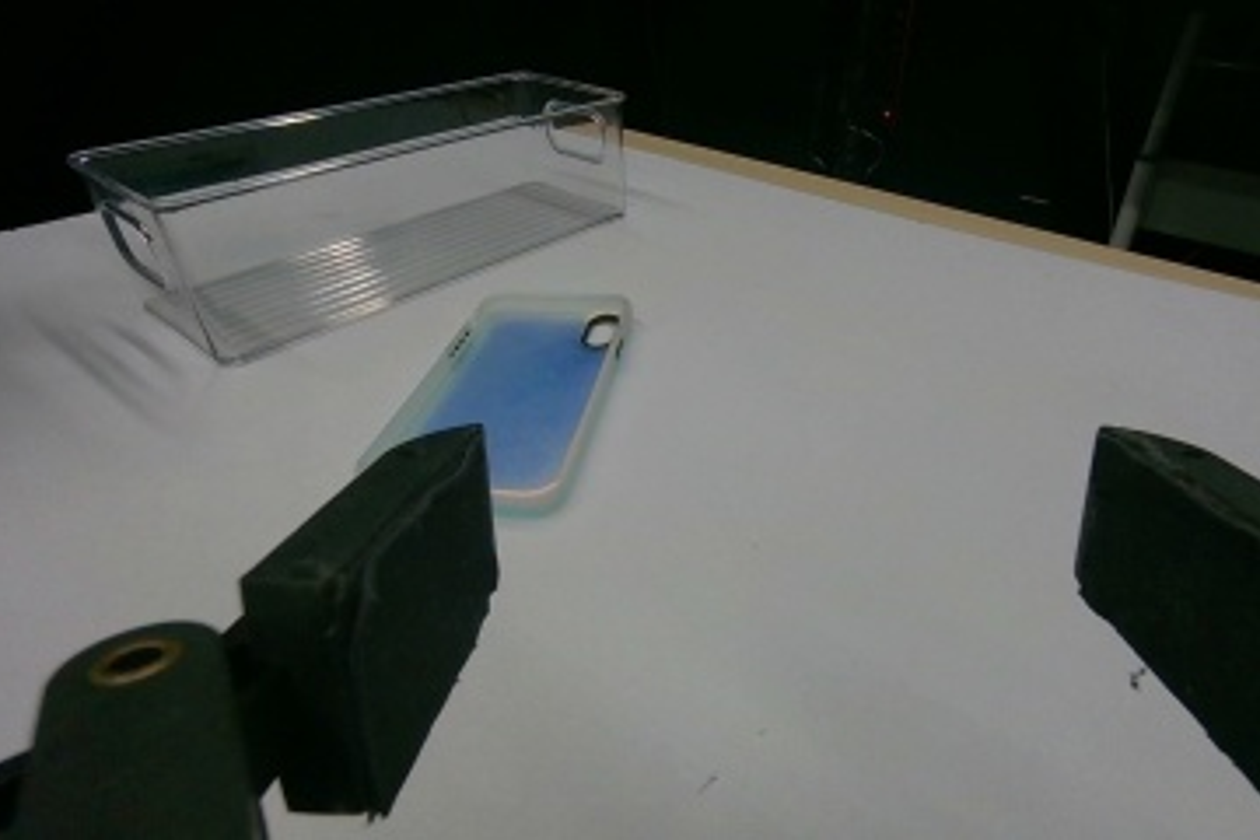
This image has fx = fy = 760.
depth of the translucent phone case (inches) = 13
depth of the tray at <295, 218> (inches) = 13
length of the tray at <295, 218> (inches) = 10
